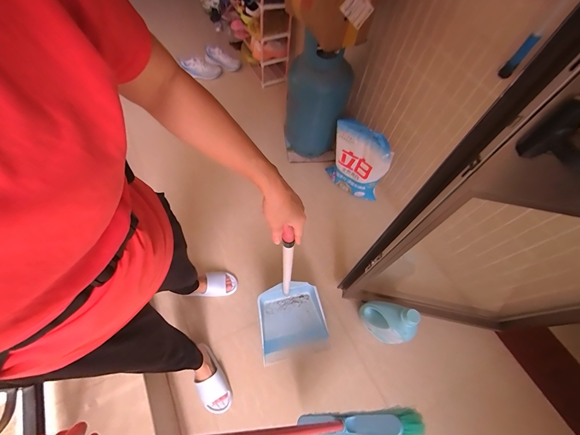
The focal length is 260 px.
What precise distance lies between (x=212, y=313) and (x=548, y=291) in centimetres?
123.9

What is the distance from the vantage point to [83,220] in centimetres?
21.8

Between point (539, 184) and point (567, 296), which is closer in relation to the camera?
point (539, 184)

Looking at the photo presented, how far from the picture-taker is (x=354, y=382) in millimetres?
1017

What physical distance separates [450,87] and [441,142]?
216 mm

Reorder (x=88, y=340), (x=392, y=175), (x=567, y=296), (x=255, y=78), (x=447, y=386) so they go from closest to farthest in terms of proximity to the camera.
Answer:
(x=88, y=340) < (x=567, y=296) < (x=447, y=386) < (x=392, y=175) < (x=255, y=78)

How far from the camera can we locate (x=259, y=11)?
1.510m

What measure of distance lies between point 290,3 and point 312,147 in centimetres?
64.7

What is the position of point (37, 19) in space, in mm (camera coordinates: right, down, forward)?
(-161, -126, 165)

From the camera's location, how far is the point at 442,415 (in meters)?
1.032

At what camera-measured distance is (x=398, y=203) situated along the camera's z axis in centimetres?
147.3

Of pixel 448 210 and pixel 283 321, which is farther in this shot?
pixel 283 321

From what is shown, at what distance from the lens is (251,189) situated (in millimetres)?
1266

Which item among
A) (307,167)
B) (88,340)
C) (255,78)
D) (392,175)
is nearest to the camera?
(88,340)

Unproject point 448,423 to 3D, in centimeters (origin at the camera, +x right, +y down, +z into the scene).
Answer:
(61.9, 80.4, 100.8)

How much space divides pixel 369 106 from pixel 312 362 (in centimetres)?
123.9

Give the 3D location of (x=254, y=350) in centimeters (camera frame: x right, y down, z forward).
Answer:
(-14.9, 55.7, 108.3)

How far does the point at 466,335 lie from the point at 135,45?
1433 mm

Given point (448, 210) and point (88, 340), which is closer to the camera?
point (88, 340)

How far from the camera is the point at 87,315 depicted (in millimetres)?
307

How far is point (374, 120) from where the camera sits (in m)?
1.323

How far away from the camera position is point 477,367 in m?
1.066

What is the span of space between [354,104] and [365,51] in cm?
24.5
